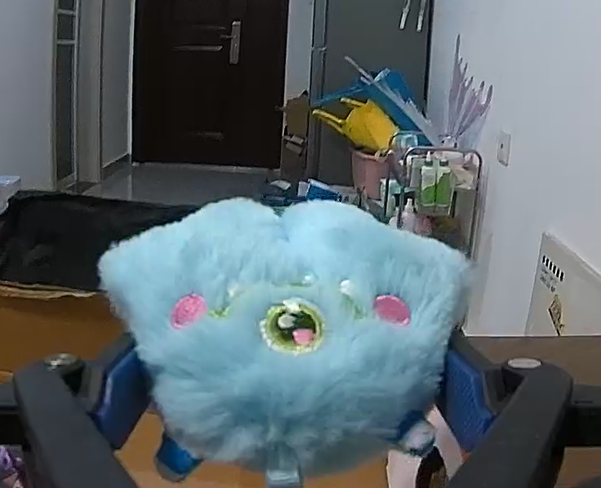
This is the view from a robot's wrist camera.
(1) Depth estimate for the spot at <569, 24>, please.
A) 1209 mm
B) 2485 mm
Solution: A) 1209 mm
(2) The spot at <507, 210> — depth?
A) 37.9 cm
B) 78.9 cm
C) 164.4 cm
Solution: C) 164.4 cm
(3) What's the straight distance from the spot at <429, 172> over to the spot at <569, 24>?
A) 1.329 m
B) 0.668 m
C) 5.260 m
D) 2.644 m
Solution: B) 0.668 m
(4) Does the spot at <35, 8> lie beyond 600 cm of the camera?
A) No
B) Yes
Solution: A) No
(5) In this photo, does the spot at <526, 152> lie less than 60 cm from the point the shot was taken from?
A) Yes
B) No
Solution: B) No
